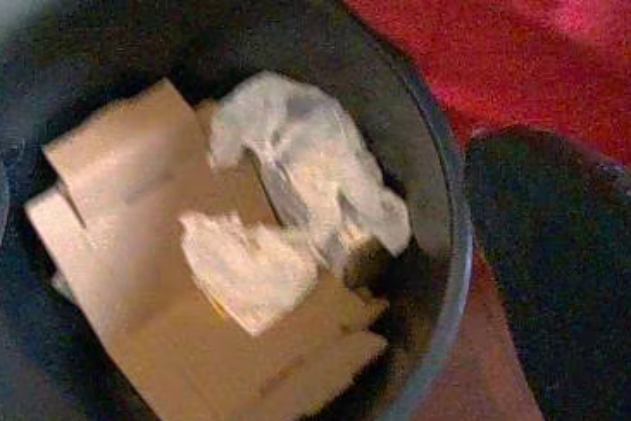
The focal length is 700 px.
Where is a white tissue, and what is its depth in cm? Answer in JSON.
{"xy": [256, 271], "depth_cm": 51.2}
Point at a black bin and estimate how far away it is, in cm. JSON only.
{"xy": [56, 380], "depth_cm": 46.3}
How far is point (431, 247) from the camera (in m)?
0.384
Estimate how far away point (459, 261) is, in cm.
35.1
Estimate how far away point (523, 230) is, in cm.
8.8
